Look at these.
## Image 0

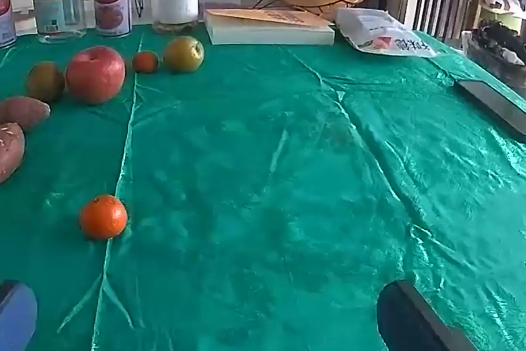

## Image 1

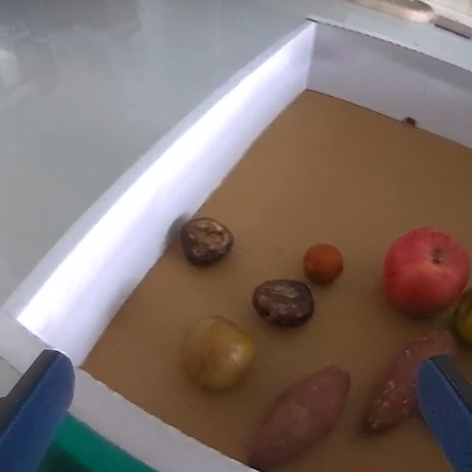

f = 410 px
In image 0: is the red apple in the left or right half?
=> Left
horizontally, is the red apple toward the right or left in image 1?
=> Right
